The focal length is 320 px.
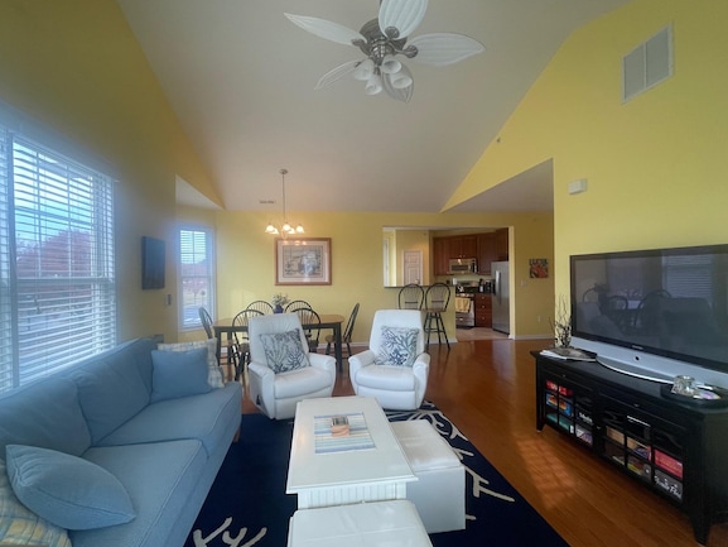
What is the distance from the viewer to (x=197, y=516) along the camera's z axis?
1.68 meters

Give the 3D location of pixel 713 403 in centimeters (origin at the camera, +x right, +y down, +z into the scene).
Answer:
(170, 63, 162)

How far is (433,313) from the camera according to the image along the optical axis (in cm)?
573

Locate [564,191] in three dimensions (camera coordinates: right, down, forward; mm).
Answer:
(1860, -766, 3065)

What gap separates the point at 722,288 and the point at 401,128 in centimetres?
320

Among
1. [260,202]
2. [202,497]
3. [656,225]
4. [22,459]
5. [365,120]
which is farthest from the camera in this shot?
[260,202]

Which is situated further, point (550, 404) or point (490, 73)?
point (490, 73)

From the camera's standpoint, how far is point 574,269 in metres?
2.72

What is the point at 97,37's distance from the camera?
2.24 meters

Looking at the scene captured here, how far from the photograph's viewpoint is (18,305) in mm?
1661

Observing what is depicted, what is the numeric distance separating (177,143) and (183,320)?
278 cm

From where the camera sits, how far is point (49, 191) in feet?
6.17

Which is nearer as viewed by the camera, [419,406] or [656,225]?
[656,225]

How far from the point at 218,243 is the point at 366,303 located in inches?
112

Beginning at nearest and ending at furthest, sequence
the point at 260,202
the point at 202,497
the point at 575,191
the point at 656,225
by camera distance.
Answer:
the point at 202,497 → the point at 656,225 → the point at 575,191 → the point at 260,202

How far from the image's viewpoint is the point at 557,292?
3177mm

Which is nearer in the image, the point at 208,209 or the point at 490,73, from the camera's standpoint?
the point at 490,73

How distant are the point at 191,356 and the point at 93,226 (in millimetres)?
1172

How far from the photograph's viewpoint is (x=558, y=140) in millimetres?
3121

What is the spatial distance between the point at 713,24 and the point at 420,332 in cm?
283

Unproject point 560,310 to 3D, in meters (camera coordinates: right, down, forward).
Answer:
(1.84, 0.34, 3.09)

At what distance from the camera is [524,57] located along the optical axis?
10.1 feet

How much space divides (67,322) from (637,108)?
4.17 m
